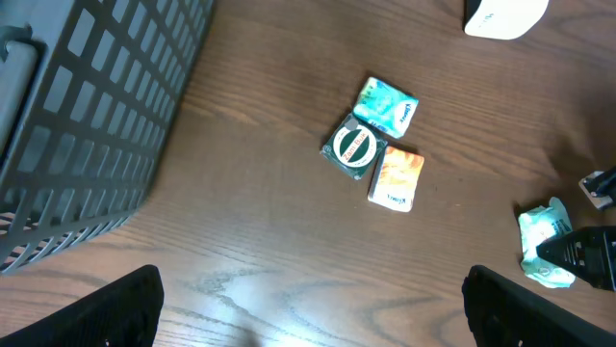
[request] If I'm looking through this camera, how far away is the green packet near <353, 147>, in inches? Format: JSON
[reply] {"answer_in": 15.8}
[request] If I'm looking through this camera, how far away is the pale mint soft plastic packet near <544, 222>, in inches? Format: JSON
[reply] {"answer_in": 16.8}
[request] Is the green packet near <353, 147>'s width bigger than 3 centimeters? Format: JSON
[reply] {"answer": true}
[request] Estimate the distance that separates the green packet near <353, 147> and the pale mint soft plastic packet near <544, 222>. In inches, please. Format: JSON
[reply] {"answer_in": 11.3}
